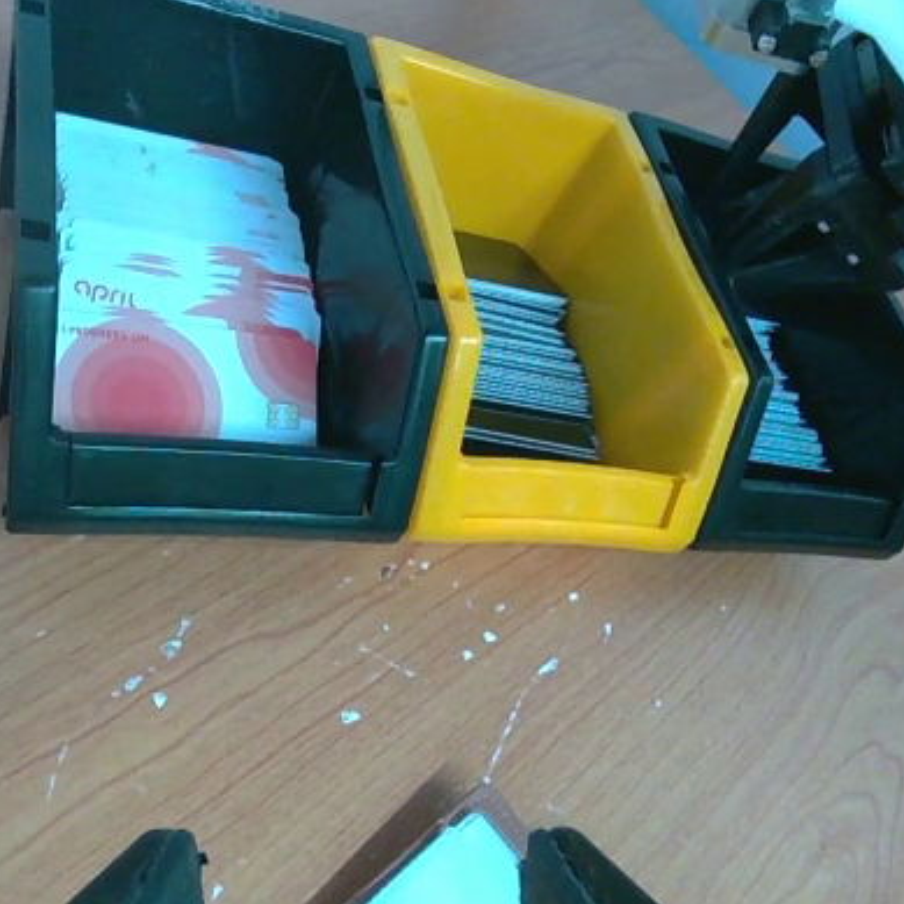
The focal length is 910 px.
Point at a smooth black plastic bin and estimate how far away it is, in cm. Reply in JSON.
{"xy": [210, 70], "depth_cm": 32.6}
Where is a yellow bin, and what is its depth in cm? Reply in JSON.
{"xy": [531, 168], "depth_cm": 38.4}
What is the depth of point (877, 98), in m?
0.304
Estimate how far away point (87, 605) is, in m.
0.269
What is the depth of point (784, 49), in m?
0.298
